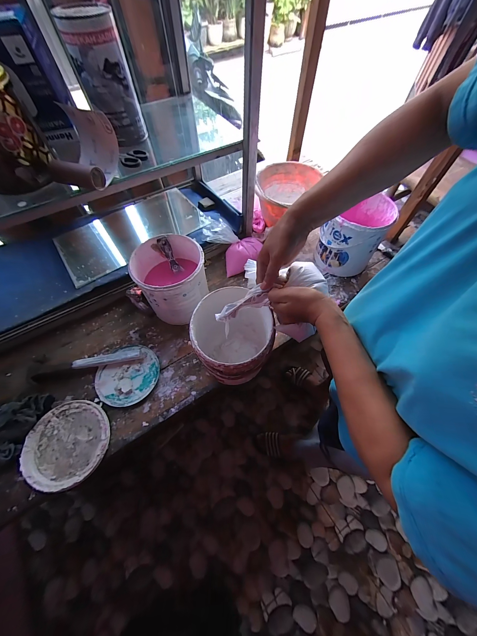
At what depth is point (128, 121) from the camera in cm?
55.3

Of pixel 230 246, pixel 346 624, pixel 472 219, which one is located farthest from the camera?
pixel 346 624

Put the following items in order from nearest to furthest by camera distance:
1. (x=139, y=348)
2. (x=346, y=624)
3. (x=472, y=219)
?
(x=472, y=219) < (x=139, y=348) < (x=346, y=624)

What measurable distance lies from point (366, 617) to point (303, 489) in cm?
47.1

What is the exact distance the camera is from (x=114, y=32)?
1.491 ft

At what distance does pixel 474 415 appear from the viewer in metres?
0.172

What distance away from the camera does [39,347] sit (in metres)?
0.676

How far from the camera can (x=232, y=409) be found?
1258 mm

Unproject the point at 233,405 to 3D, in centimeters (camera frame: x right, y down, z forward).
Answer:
(-2.9, 47.3, 126.3)

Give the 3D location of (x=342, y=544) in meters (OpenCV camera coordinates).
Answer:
(0.460, 1.002, 1.034)

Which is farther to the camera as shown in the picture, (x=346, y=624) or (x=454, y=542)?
(x=346, y=624)

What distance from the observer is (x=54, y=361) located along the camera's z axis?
0.649m

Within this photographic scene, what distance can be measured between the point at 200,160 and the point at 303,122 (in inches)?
26.56

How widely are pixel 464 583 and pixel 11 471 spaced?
0.776 meters

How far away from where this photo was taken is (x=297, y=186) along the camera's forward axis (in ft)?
2.888

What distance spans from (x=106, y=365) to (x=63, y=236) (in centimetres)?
54.9

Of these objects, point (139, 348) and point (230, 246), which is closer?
point (139, 348)

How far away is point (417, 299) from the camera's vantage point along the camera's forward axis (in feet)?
0.849

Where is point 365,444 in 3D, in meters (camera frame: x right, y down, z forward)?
(0.159, 0.158, 0.293)

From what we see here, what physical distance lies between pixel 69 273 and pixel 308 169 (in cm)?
88.3

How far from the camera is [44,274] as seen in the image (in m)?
0.773

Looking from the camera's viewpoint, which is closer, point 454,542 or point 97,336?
point 454,542

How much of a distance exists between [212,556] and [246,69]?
1.589 metres
